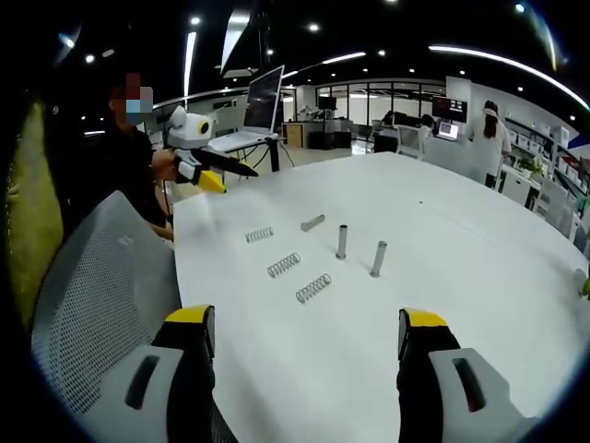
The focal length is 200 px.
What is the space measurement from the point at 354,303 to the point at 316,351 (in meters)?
0.08

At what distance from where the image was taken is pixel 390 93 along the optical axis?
14.300 ft

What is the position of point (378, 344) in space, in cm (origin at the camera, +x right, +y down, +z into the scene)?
(8.5, 13.4, 17.7)

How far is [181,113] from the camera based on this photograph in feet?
0.81

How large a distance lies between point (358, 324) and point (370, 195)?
387mm

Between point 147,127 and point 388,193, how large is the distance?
21.824 ft

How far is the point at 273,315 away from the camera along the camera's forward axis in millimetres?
221

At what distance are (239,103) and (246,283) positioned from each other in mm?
5931

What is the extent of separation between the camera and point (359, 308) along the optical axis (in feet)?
0.73

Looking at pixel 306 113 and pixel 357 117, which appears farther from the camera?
pixel 357 117

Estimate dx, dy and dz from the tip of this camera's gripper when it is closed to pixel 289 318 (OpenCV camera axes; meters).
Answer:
(-0.021, 0.052, 0.091)

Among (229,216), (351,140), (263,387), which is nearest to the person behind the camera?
(263,387)

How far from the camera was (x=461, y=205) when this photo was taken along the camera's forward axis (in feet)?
1.50

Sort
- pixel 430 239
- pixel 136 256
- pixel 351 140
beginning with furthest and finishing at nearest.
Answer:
pixel 351 140 > pixel 430 239 > pixel 136 256

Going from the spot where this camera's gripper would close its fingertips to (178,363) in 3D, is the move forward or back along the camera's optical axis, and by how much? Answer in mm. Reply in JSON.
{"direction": "back", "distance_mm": 75}

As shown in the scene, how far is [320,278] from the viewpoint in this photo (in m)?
0.27

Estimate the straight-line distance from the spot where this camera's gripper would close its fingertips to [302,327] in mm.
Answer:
99

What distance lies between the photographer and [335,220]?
15.97 inches

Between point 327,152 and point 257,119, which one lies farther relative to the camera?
point 327,152

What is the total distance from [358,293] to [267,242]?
184 millimetres

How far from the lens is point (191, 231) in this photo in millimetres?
392

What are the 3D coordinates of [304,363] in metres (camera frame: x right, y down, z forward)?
(0.002, 0.144, 0.166)

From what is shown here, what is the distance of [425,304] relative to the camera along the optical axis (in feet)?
0.70

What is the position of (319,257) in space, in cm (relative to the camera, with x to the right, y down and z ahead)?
(2.7, 5.3, 30.9)

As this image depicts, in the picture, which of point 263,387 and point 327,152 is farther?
point 327,152

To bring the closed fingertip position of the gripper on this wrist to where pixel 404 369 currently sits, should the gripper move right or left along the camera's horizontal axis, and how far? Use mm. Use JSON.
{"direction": "right", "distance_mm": 45}

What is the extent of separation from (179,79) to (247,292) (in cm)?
645.2
